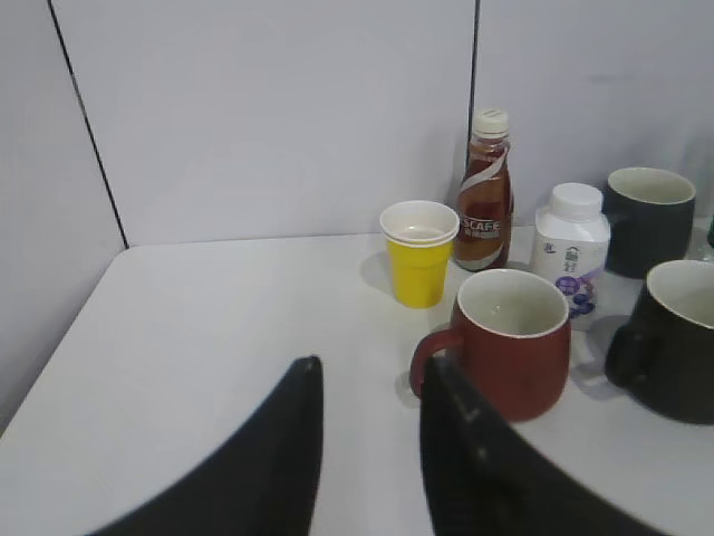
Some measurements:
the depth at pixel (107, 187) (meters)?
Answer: 0.606 meters
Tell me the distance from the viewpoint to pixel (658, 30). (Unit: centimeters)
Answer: 54.2 centimeters
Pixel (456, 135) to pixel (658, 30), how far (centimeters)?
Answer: 21.5 centimeters
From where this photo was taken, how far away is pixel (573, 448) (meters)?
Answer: 0.384 meters
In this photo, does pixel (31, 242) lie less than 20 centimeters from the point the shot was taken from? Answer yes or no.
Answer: no
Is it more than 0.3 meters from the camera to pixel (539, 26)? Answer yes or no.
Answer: yes
